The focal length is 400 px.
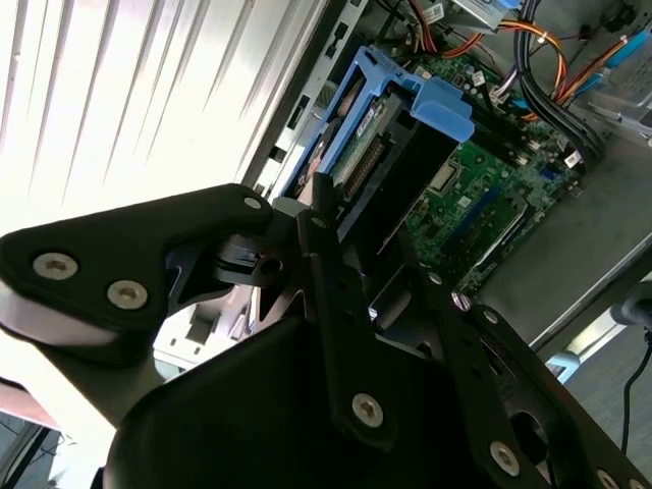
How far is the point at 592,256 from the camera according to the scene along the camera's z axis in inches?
16.07

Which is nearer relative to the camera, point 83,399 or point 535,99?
point 83,399

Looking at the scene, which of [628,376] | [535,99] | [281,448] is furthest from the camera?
[628,376]

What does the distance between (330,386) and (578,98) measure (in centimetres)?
43.4

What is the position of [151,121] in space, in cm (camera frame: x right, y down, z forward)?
(-19.9, -13.8, 46.0)

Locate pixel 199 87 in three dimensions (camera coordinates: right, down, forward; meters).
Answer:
(-0.138, -0.170, 0.441)

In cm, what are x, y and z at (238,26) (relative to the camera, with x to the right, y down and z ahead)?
(-8.9, -22.1, 41.2)

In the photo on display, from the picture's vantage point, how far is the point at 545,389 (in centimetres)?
9.7

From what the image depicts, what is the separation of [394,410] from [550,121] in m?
0.404

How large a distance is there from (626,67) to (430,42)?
17.4 cm

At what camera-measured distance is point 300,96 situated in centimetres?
28.7

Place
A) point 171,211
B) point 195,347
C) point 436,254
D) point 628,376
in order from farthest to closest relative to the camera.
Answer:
point 628,376 > point 195,347 > point 436,254 > point 171,211

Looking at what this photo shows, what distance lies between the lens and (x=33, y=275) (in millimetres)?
63

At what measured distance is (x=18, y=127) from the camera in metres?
0.462

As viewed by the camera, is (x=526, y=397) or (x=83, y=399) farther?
(x=526, y=397)

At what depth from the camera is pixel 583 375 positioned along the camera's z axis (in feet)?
6.290

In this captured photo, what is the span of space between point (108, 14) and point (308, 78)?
0.268 metres

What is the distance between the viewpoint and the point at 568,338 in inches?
15.78

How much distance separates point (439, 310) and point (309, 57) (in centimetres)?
22.4

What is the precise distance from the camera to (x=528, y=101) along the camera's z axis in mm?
384

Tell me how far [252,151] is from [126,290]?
25.2cm

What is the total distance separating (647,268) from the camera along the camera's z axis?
361 millimetres

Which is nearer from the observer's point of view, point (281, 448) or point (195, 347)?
point (281, 448)
